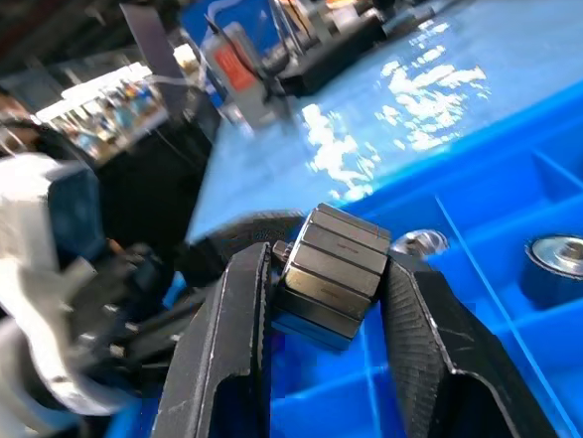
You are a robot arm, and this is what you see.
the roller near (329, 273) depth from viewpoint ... 0.093 meters.
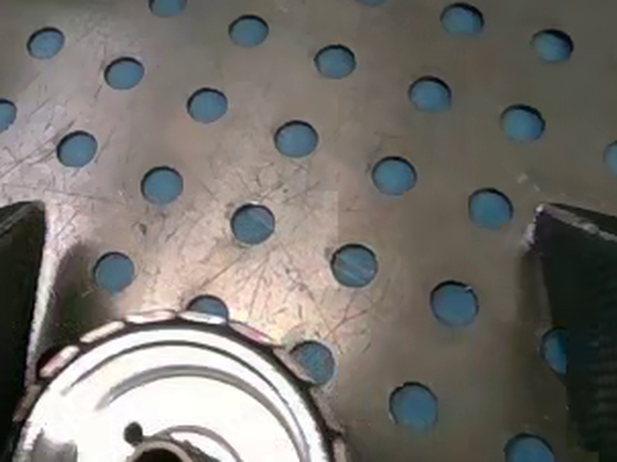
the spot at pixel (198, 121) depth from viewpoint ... 0.119 meters.
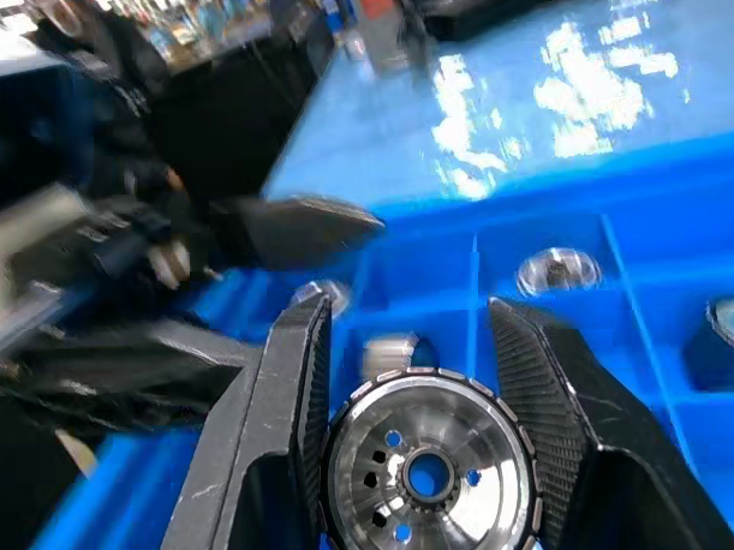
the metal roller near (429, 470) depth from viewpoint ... 0.084 meters.
